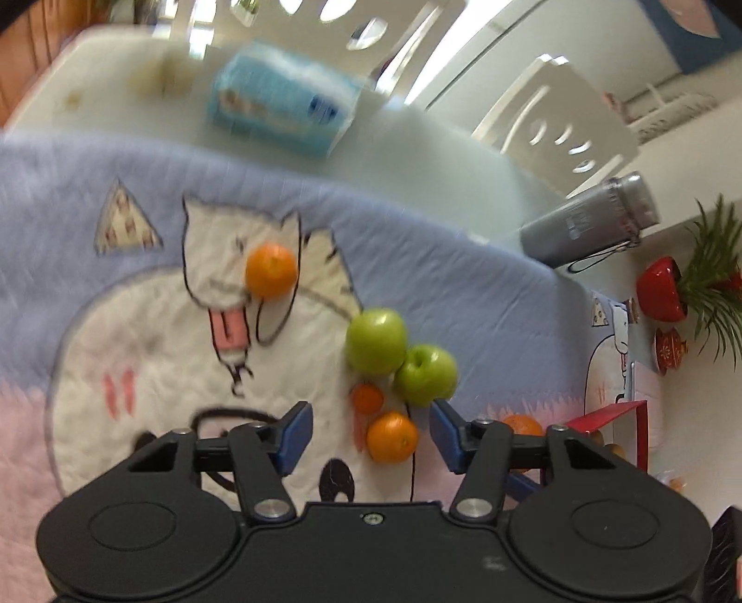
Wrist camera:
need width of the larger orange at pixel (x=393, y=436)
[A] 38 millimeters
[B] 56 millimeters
A
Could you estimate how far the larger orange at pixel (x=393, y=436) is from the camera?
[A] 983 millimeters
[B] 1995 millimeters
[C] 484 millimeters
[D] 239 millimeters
D
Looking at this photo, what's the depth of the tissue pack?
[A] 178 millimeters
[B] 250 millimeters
B
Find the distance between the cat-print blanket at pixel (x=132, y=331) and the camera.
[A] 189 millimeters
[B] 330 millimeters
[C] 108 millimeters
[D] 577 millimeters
A
